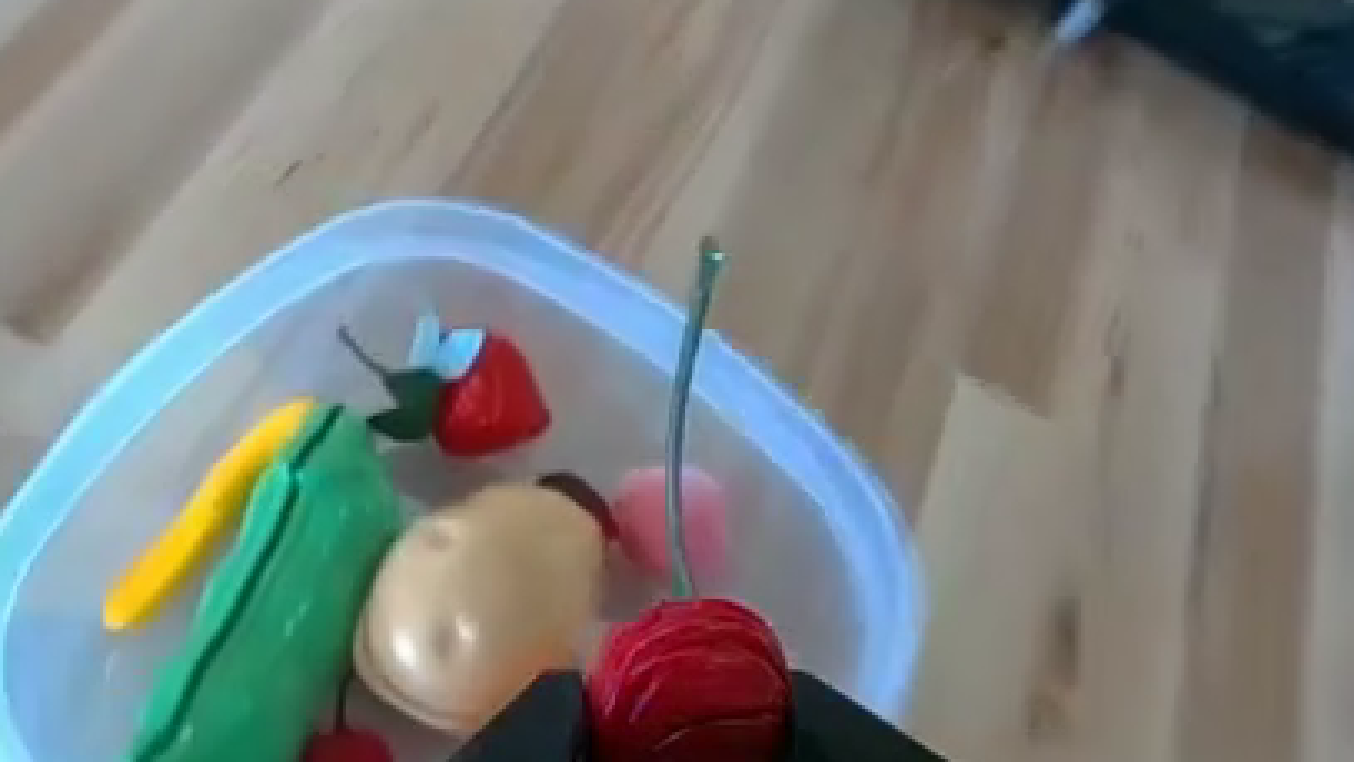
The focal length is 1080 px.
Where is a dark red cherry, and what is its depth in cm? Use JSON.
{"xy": [683, 730], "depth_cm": 9.8}
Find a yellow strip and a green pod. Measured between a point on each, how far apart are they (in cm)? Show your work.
Yellow strip: pixel (201, 510), depth ~ 23.7 cm
Green pod: pixel (267, 607), depth ~ 21.7 cm
Gap in the image plane ~ 2.9 cm
Depth gap = 23.7 - 21.7 = 2.0 cm
Distance = sqrt(gap in the image plane**2 + depth gap**2) = sqrt(2.9**2 + 2.0**2) = 3.5 cm
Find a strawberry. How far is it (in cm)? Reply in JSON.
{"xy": [477, 394], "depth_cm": 26.3}
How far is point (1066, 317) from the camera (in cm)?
36.5
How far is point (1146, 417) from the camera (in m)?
0.356
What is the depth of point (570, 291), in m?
0.312
